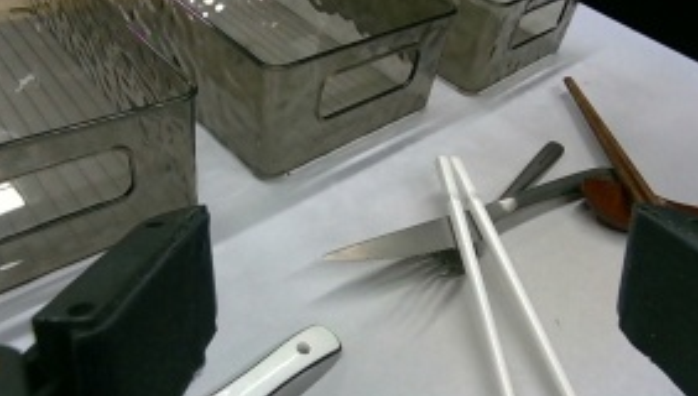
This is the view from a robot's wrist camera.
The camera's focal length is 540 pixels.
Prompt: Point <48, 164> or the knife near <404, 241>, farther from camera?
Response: knife near <404, 241>

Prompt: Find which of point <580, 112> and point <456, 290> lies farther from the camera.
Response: point <580, 112>

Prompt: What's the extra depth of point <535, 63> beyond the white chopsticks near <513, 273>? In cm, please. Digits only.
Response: 19.0

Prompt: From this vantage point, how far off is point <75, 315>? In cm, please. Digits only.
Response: 6.7

